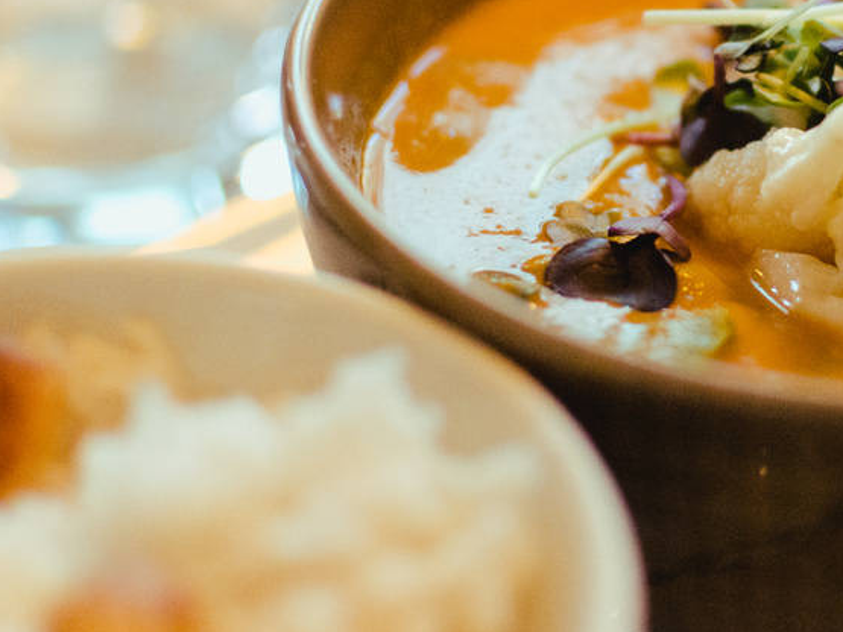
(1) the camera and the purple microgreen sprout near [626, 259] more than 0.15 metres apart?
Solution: Yes
